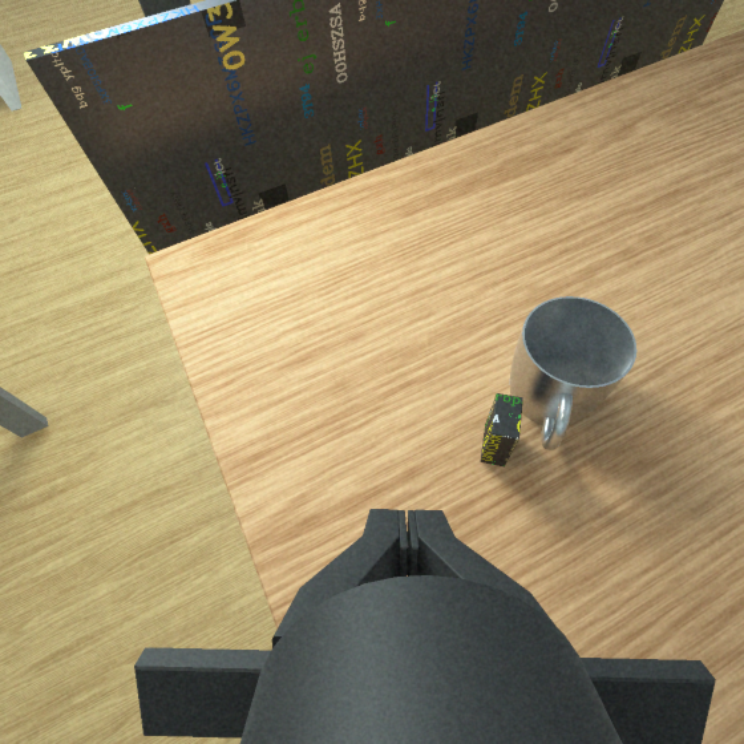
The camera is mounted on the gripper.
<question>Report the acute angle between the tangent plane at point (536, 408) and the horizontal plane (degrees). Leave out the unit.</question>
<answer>84</answer>
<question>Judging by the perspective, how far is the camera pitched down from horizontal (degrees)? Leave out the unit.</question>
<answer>60</answer>
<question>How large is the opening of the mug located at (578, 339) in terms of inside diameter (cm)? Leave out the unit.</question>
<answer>8</answer>
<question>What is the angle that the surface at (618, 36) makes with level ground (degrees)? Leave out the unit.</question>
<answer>90</answer>
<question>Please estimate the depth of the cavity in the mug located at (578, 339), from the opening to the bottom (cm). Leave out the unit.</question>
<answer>8</answer>
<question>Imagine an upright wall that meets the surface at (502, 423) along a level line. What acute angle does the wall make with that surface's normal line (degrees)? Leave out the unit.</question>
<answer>0</answer>
